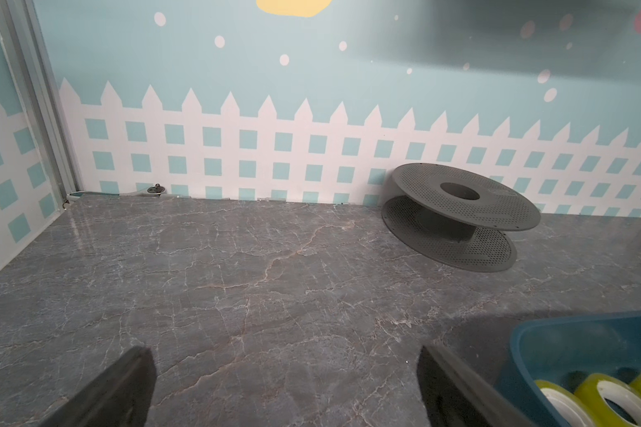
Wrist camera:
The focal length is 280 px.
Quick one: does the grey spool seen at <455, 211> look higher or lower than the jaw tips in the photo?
Higher.

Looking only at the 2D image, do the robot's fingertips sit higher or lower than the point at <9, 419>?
Higher.

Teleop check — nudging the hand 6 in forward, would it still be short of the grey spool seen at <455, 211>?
Yes.

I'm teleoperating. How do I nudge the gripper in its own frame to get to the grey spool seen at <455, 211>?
Right 227 mm / down 81 mm / forward 256 mm.

